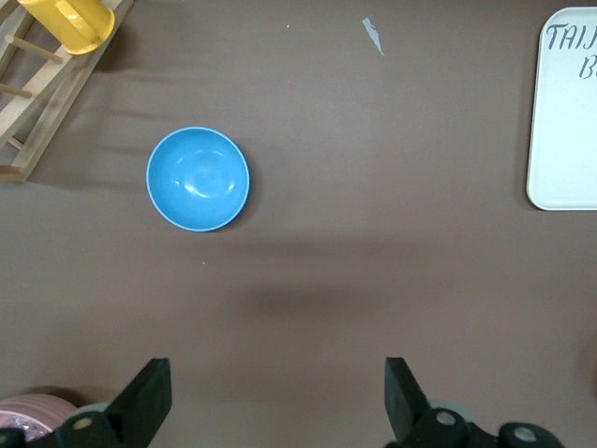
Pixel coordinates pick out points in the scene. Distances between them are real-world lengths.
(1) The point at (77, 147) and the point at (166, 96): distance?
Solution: about 6.0in
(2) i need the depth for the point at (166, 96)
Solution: about 20.0in
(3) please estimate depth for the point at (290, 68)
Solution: about 19.6in
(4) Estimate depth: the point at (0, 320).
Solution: about 22.2in
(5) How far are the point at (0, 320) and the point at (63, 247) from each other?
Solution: about 6.3in
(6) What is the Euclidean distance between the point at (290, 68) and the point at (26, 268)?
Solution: about 19.4in
